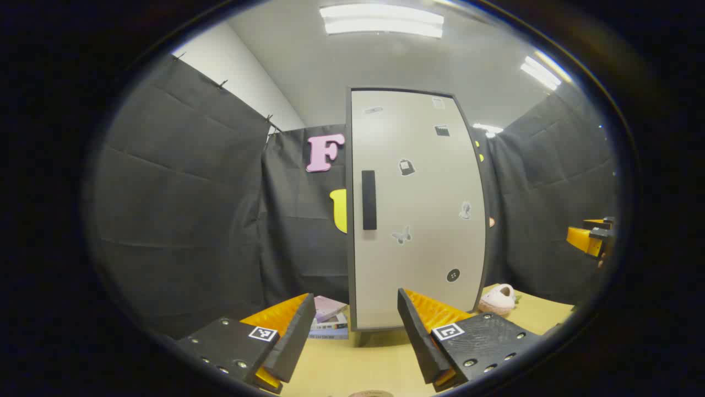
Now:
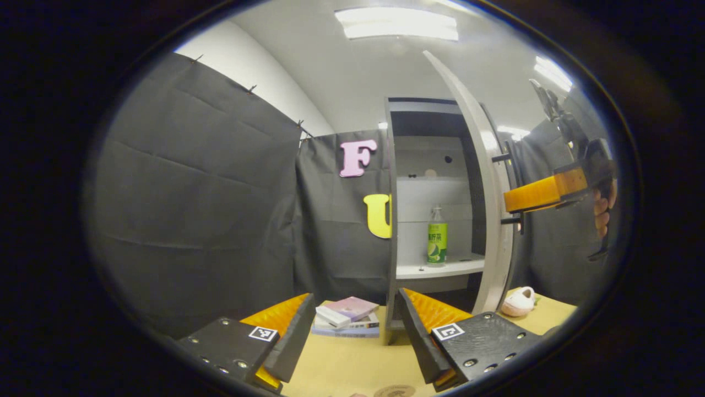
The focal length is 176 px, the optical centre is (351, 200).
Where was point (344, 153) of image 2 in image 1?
[311, 147]
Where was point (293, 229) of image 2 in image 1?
[259, 226]
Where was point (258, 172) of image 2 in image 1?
[223, 167]
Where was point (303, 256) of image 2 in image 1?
[270, 254]
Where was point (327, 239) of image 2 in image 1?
[293, 236]
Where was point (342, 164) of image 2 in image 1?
[309, 159]
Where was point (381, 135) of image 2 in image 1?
[349, 129]
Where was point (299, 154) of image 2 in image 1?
[266, 149]
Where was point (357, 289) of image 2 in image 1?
[325, 287]
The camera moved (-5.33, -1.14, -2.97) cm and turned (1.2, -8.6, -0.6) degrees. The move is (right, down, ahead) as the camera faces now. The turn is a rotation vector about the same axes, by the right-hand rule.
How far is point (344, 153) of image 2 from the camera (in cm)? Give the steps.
In image 1: (311, 147)
Lens distortion: too large to triangulate
Depth by eye ≈ 141.8 cm
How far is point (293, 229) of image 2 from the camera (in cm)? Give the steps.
In image 1: (259, 226)
Lens distortion: too large to triangulate
Depth by eye ≈ 118.0 cm
